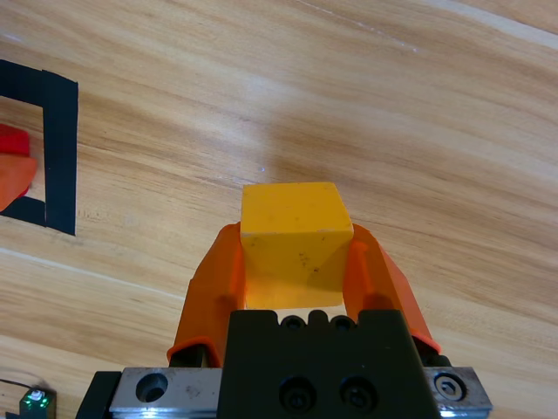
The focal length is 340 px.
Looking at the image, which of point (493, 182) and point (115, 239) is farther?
point (115, 239)

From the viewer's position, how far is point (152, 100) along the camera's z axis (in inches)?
7.39

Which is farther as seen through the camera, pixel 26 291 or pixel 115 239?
pixel 26 291

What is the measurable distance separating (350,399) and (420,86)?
16.1 centimetres

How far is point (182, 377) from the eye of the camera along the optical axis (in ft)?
0.26

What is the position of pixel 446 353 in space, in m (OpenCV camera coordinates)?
(0.128, 0.104, 0.258)

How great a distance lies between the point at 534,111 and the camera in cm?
17.7

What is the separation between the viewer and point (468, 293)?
0.760 feet

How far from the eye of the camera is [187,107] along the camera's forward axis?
0.617 feet

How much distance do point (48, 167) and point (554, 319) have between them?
1.157ft

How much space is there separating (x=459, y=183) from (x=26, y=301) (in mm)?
320

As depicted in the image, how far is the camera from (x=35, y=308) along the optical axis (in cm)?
26.5

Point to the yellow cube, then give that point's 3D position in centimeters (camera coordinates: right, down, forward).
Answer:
(292, 236), at (0.5, 0.7, 12.3)

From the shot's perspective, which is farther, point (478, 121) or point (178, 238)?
point (178, 238)

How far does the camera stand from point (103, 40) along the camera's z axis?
175mm

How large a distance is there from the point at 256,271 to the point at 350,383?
70mm

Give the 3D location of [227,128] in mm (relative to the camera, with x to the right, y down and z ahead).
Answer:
(-29, -49, 192)

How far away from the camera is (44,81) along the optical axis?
0.19 metres
